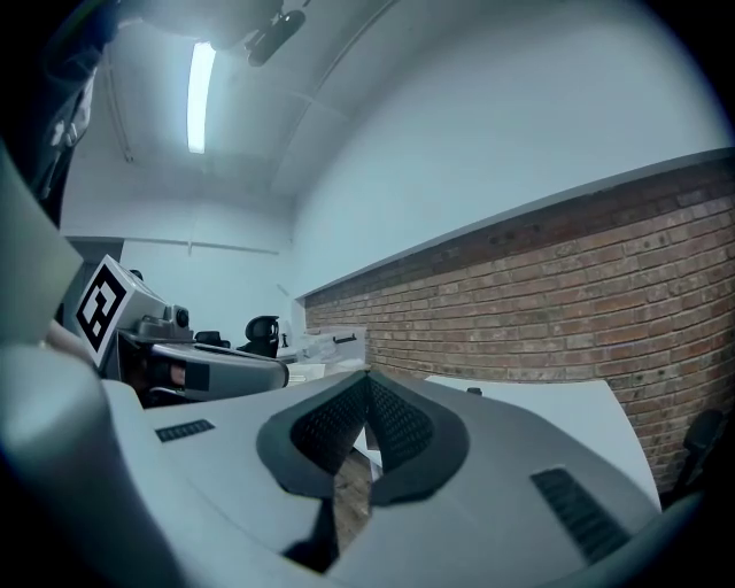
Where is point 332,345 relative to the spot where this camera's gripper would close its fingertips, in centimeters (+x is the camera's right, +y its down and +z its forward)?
(-22.9, 30.5, 100.8)

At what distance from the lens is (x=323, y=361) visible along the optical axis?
3.780 ft

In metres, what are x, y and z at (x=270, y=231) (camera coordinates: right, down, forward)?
(-1.445, -0.887, 2.316)

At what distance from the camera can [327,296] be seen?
1.818 meters

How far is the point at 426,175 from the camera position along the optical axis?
0.759 metres

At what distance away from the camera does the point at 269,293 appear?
2228 millimetres

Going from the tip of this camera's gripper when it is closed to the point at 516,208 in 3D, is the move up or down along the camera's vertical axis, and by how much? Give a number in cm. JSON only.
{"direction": "up", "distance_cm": 35.3}

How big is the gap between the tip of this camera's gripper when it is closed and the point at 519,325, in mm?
776

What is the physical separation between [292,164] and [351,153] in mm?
1159

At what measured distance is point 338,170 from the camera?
1466mm

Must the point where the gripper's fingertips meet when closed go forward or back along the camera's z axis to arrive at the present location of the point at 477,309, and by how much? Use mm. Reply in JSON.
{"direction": "forward", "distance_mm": 604}

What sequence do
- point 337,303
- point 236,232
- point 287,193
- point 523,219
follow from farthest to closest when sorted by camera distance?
point 287,193 > point 236,232 > point 337,303 > point 523,219

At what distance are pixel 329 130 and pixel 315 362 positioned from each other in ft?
7.628

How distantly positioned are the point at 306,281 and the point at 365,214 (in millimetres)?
1159

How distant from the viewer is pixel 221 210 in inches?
73.91

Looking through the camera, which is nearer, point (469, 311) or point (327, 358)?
point (469, 311)

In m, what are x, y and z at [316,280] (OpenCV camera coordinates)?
(-0.522, -0.105, 1.721)

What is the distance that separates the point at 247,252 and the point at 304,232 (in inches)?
34.90

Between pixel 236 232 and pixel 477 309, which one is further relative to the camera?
pixel 236 232

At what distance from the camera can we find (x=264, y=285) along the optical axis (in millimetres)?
2200

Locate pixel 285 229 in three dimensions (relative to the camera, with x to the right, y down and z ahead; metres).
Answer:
(-1.276, -0.960, 2.466)

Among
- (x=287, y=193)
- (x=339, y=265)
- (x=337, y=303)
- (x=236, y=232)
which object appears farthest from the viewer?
(x=287, y=193)

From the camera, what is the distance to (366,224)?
1.115 m

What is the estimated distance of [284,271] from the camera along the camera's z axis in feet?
7.875

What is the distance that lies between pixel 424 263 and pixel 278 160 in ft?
7.862

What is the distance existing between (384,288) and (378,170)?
0.809 metres
